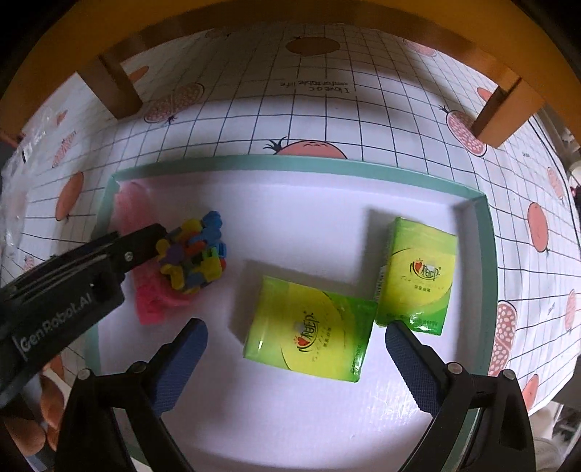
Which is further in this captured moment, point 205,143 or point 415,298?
point 205,143

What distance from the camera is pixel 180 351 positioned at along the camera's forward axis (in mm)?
76

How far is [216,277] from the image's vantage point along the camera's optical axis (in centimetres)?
12.6

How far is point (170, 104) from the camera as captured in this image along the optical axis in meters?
0.17

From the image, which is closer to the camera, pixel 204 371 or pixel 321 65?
pixel 204 371

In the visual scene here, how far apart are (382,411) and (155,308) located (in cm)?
16.1

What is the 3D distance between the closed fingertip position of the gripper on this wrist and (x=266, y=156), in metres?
0.10

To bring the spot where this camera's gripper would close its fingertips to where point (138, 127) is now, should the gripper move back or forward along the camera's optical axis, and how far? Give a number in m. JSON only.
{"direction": "forward", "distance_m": 0.038}

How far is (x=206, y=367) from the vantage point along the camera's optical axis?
119 mm

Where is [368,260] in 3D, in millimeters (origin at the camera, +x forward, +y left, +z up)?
(122, -44, -8)

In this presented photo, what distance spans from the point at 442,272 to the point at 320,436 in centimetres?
12.4

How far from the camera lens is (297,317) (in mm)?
105

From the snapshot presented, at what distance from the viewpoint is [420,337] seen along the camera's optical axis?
0.11 metres

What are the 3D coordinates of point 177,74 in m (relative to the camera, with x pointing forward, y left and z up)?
(0.182, 0.138, 0.210)

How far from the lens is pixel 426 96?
0.14 m

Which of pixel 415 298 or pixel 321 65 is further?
pixel 321 65

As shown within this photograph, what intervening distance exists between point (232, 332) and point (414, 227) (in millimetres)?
120

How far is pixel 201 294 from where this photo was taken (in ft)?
0.42

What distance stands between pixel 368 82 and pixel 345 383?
0.23 m

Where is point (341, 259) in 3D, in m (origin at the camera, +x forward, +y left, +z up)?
(0.122, -0.028, -0.007)

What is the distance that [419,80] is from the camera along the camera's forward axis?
15.0 centimetres

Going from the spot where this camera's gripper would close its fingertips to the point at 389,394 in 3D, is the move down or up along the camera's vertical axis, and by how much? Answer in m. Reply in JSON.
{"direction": "down", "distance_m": 0.054}

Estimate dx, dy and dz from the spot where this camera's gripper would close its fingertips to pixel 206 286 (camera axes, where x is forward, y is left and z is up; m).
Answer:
(0.001, 0.053, 0.012)

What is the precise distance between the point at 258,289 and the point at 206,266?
0.111 feet

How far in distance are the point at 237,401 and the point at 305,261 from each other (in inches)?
3.94
